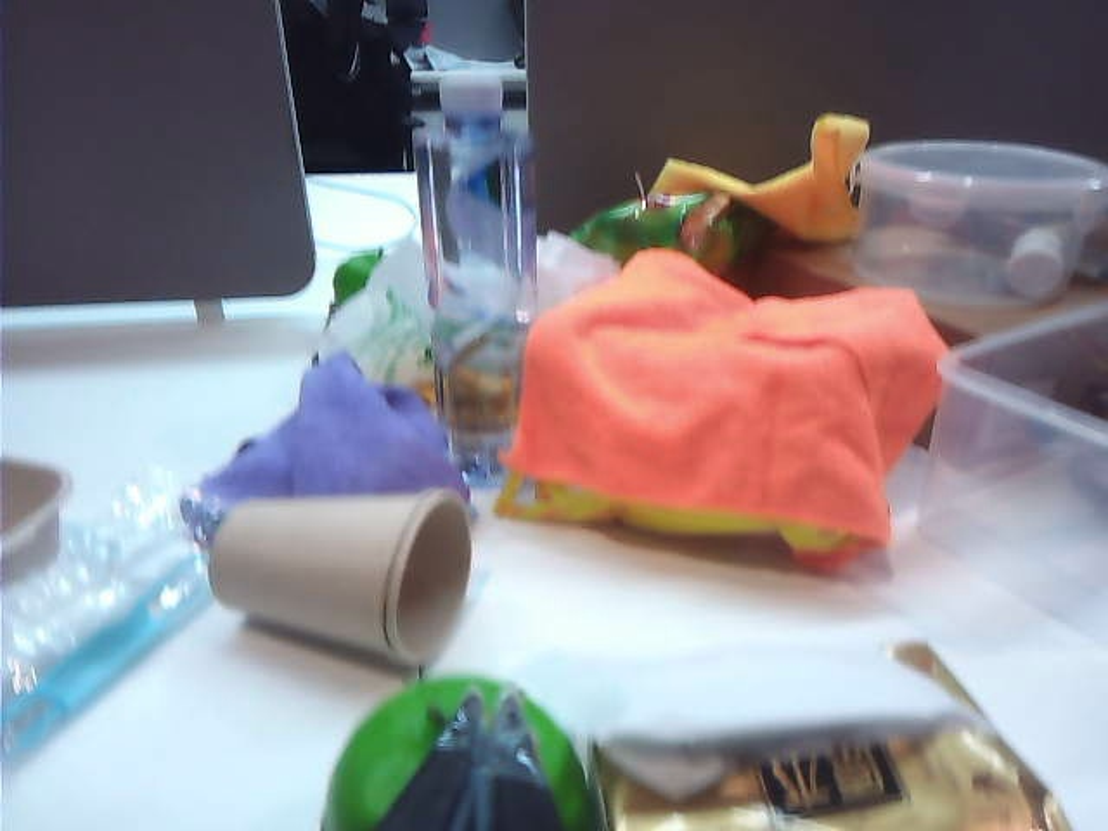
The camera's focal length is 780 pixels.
**Edge to edge, how wide is the paper cup at column 367, row 572? [centimeters]**
About 6.0 centimetres

**please estimate depth for the box at column 1013, row 501
[centimeters]**
About 36.2 centimetres

**How far does the paper cup at column 367, row 572 extend at its longest? [centimeters]**
About 10.4 centimetres

**How far does the paper cup at column 367, row 572 lie from the point of view of this shot? [centimeters]**
About 29.0 centimetres

